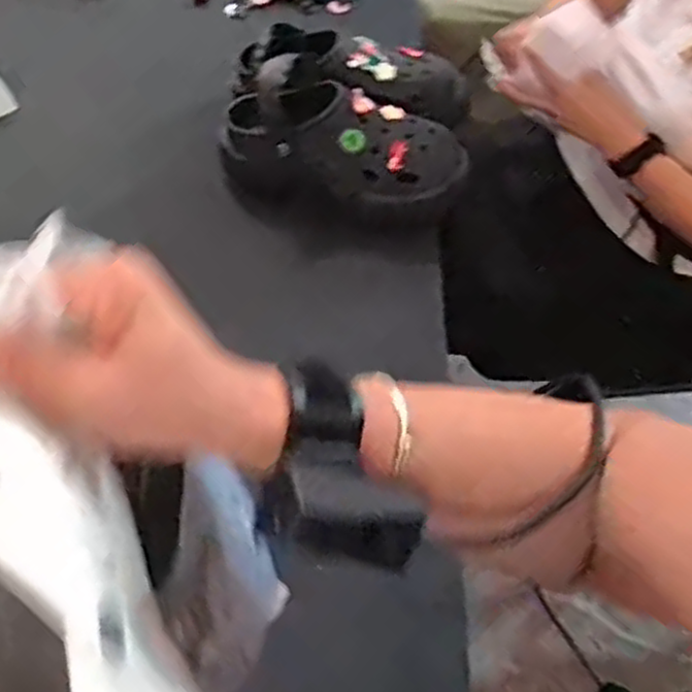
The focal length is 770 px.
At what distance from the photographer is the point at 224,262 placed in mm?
897

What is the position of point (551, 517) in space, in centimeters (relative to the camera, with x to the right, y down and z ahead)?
(9.4, 7.8, 38.3)

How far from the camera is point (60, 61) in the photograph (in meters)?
1.210

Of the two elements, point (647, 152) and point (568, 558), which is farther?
point (647, 152)

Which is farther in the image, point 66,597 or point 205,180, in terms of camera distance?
point 205,180

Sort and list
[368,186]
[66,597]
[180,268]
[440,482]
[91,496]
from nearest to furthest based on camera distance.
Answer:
[66,597], [91,496], [440,482], [368,186], [180,268]

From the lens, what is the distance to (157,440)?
0.313 meters

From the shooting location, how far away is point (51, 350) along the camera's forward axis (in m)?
0.292

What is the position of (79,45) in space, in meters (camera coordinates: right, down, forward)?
(-0.437, -0.493, 1.191)

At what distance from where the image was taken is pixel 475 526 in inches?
14.72

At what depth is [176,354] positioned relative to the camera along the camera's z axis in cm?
30.9

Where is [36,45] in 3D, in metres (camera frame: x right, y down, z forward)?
(-0.516, -0.499, 1.200)

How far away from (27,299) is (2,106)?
0.756 m

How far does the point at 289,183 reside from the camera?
2.701 feet

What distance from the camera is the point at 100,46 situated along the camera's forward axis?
3.891 feet

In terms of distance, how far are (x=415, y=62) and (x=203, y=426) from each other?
0.670 m

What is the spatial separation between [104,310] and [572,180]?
3.015ft

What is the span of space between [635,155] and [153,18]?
0.726 meters

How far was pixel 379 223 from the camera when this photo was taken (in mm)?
812

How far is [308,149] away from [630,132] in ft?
1.307

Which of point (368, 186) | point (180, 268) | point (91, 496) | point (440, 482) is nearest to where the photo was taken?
point (91, 496)

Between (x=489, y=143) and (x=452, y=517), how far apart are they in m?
0.824
